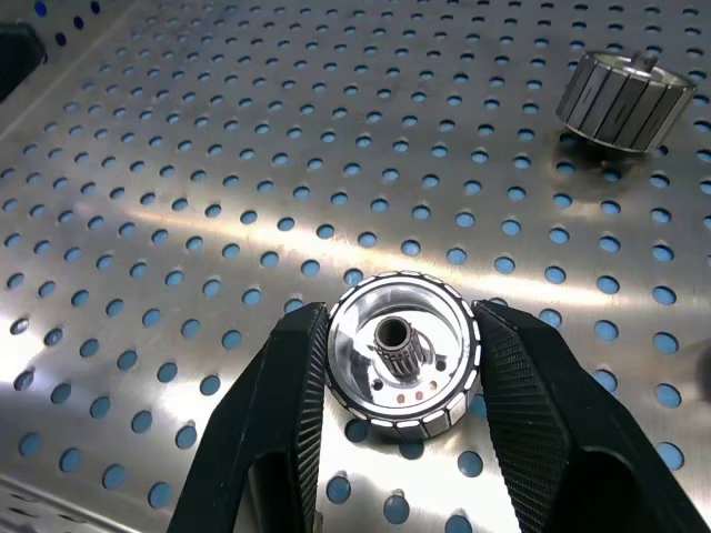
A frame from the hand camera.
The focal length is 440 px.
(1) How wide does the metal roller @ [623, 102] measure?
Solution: Approx. 4.2 cm
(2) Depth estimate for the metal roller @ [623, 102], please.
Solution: Approx. 16.8 cm
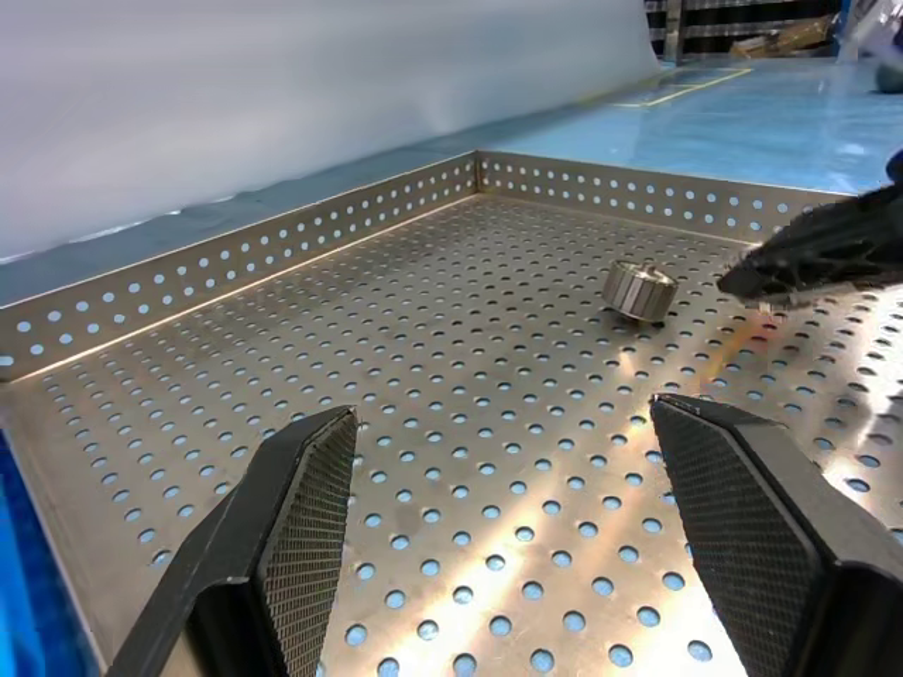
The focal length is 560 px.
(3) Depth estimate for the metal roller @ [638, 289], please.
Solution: Approx. 30.8 cm
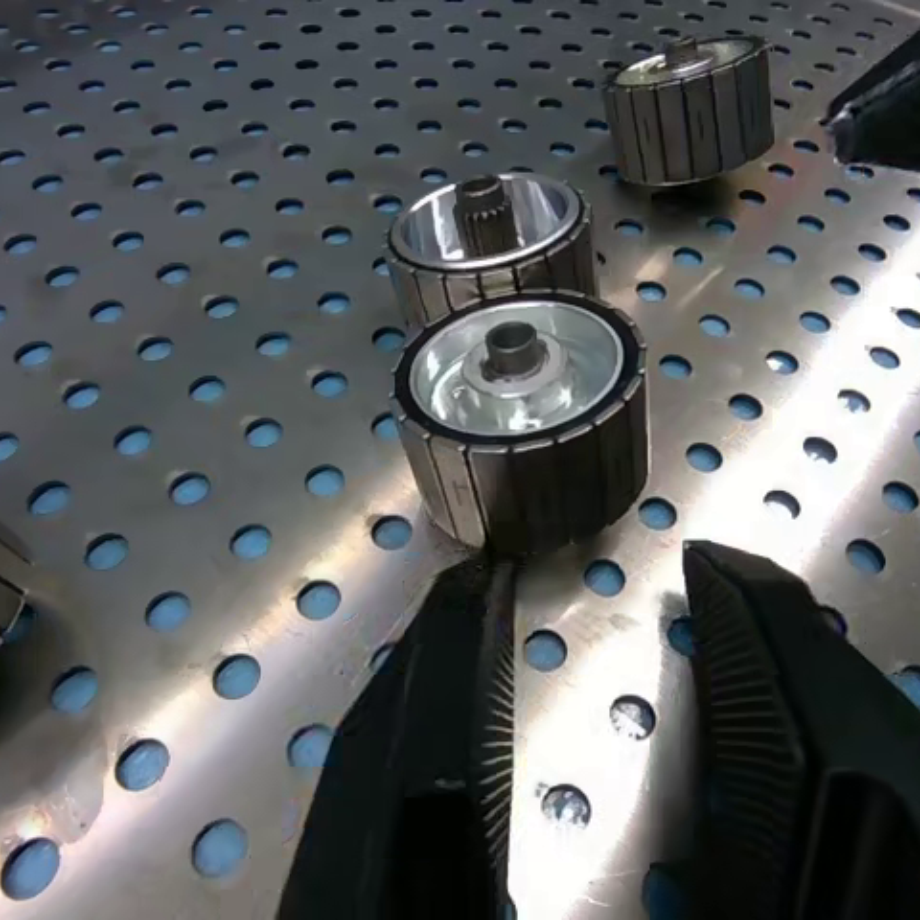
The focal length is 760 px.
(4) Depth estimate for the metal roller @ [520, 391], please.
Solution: Approx. 10.9 cm
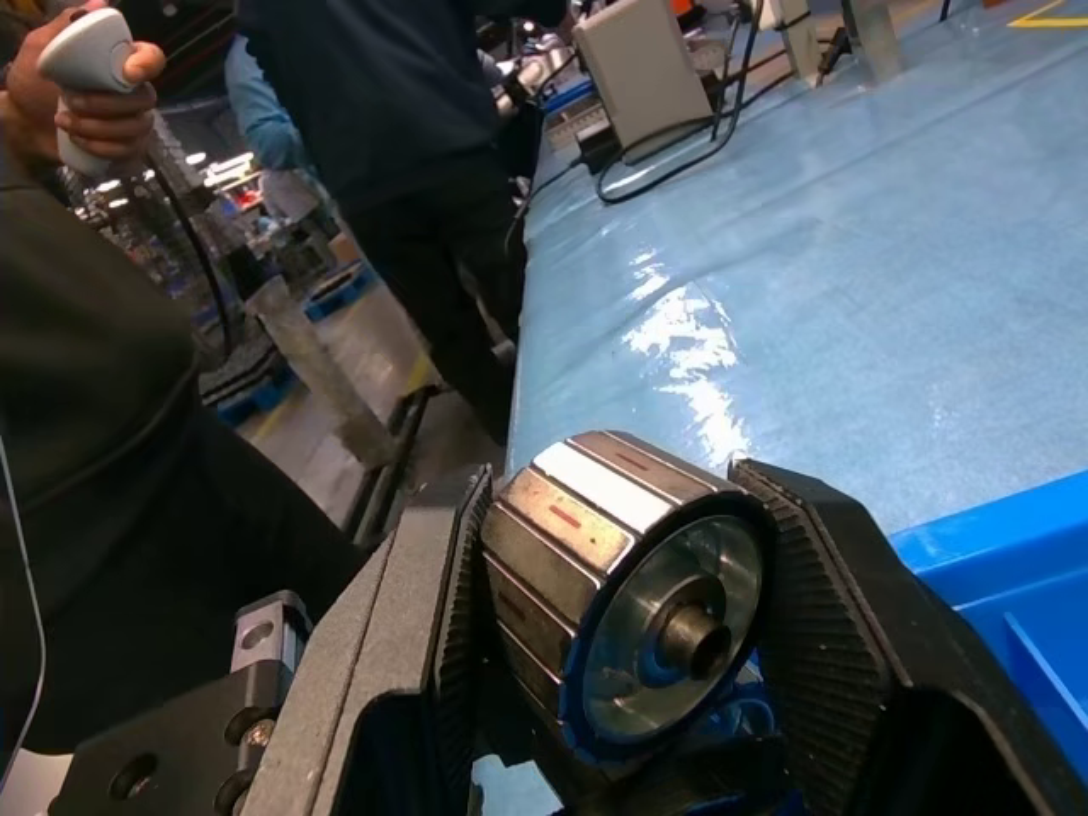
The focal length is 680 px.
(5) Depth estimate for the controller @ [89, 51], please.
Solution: Approx. 42.5 cm
